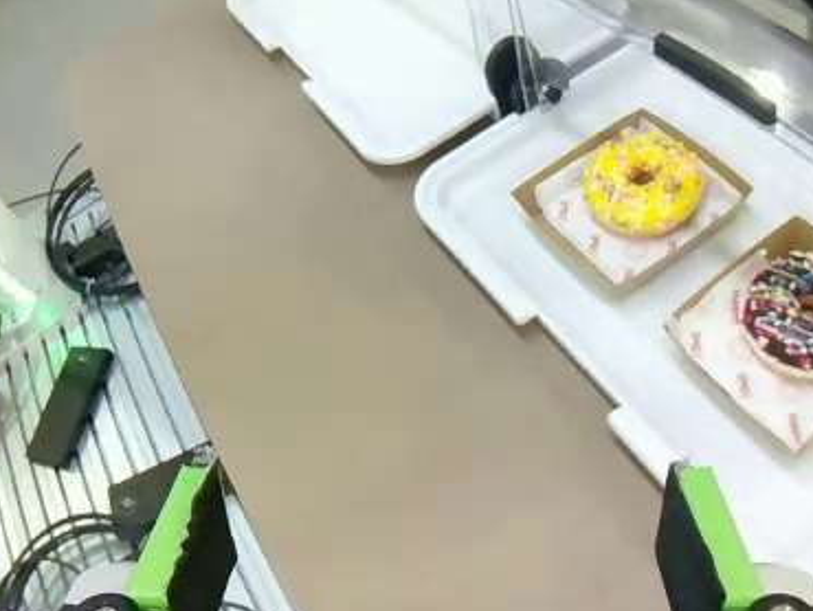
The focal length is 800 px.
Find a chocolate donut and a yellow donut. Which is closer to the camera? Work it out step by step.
Chocolate donut: at (809, 308), depth ≈ 48.4 cm
Yellow donut: at (644, 183), depth ≈ 60.4 cm
Comparison: 48.4 < 60.4
Answer: chocolate donut
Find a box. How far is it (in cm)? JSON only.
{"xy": [789, 407], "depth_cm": 47.8}
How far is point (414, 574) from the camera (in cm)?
49.7
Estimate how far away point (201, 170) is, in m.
0.811
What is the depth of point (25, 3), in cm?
330.4
